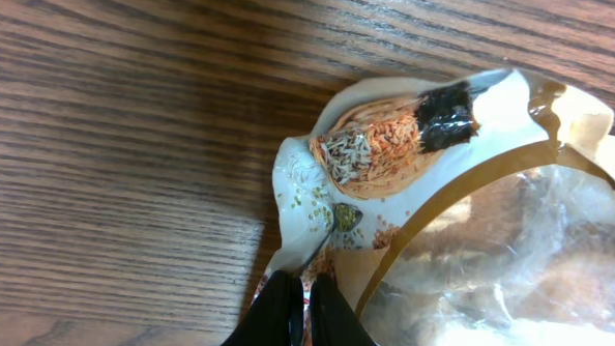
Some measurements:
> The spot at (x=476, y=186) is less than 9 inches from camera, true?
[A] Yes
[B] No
[A]
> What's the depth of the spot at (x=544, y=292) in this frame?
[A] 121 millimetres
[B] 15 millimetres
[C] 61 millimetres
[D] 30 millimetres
[A]
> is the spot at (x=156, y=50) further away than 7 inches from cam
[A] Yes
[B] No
[B]
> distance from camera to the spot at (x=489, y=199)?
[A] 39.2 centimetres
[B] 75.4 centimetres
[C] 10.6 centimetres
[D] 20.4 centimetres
[C]
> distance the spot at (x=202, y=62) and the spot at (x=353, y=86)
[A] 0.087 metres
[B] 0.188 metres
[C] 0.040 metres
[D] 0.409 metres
[C]
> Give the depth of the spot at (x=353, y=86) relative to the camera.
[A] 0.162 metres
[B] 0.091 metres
[B]
